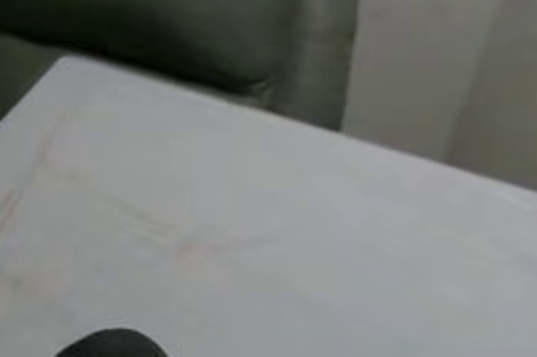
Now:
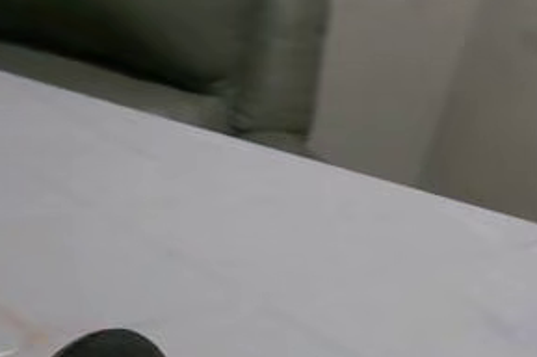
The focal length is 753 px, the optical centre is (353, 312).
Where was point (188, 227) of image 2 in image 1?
[267, 185]
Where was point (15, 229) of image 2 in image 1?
[139, 179]
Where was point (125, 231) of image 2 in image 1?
[220, 185]
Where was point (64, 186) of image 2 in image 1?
[165, 152]
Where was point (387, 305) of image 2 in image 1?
[433, 248]
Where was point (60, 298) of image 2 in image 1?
[185, 225]
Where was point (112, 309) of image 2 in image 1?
[224, 235]
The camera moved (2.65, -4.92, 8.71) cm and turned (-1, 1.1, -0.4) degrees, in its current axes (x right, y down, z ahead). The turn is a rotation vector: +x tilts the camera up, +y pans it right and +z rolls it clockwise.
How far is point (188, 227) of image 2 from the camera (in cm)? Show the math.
In image 1: (267, 185)
Lens distortion: small
Corrected for the turn = (267, 185) rotated by (1, -1.1, 0.4) degrees = (253, 170)
Parallax in x = 253 - 188 = 65 px
Pixels from centre = 253 - 353 = -100 px
Depth = (focal length · move right - pixels from centre · move ahead) / parallax = (753 · 2.65 - (-100) · 8.71) / 65 = (1995.45 - (-871)) / 65 = 2866.45 / 65 = 44.1 cm
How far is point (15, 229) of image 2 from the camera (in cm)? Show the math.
In image 1: (139, 179)
Lens distortion: small
Corrected for the turn = (139, 179) rotated by (1, -1.1, 0.4) degrees = (124, 163)
Parallax in x = 124 - 15 = 109 px
Pixels from centre = 124 - 353 = -229 px
Depth = (focal length · move right - pixels from centre · move ahead) / parallax = (753 · 2.65 - (-229) · 8.71) / 109 = (1995.45 - (-1994.59)) / 109 = 3990.04 / 109 = 36.6 cm
